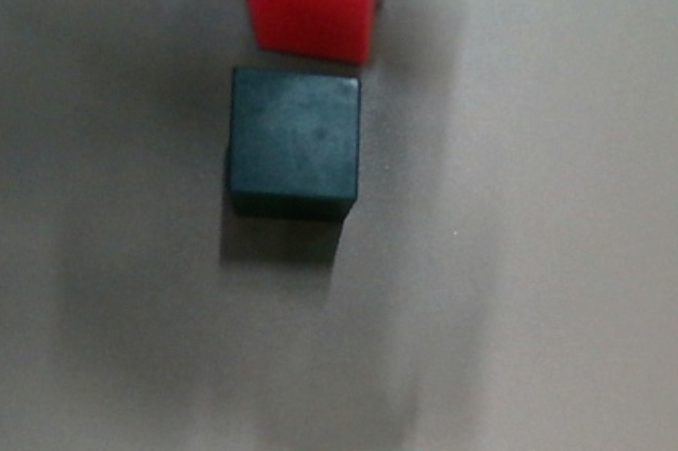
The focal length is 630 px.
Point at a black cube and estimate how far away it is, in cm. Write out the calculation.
Location: (292, 160)
Edge pixels: (230, 140), (359, 150)
Apparent size = √((359 − 230)² + (150 − 140)²) = 129 px
Actual size ≈ 3.4 cm
Distance = focal length × actual size / apparent size = 630 × 3.4 / 129 = 16.6 cm
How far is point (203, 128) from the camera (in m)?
0.20
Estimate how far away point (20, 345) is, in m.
0.18
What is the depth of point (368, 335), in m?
0.20
